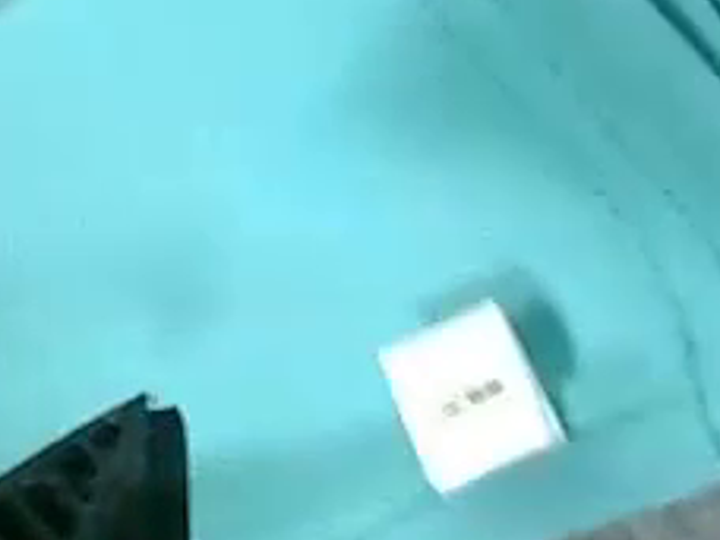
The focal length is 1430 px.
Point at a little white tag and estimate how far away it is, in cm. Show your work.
Location: (472, 396)
Edge pixels: (436, 325), (502, 468)
Span in pixels = √((502 − 436)² + (468 − 325)²) = 157 px
True span ≈ 1.8 cm
Distance from the camera = focal length × true span ÷ span in pixels = 1430 × 1.8 ÷ 157 = 16.4 cm
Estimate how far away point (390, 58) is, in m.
0.170
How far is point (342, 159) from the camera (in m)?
0.175
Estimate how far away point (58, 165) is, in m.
0.191
